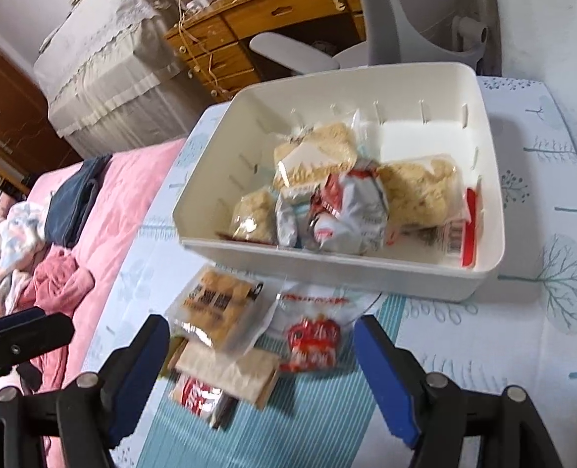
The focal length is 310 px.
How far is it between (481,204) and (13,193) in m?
3.185

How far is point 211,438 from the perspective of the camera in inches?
10.38

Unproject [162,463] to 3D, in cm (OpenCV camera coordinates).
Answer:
(-14.2, 27.4, 26.1)

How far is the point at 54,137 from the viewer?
250.5cm

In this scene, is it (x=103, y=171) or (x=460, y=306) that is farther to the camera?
(x=103, y=171)

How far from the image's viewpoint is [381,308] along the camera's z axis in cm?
27.2

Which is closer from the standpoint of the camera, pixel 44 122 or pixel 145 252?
pixel 145 252

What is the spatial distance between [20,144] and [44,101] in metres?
0.551

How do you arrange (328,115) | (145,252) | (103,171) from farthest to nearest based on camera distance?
(103,171) > (145,252) > (328,115)

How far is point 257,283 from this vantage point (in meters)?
0.302

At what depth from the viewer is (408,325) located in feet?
0.834

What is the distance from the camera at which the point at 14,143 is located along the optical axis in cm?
211.7

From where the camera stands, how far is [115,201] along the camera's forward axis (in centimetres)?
85.4

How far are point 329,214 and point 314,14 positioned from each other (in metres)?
1.025

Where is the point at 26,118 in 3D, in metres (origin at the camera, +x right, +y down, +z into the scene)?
(-2.769, -1.277, 2.166)

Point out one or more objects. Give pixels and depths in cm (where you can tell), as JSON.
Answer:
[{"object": "small red sweet", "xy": [312, 337], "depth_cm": 24.8}, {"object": "white bin", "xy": [339, 272]}]

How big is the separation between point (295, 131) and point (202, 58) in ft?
3.567

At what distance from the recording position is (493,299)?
9.01 inches
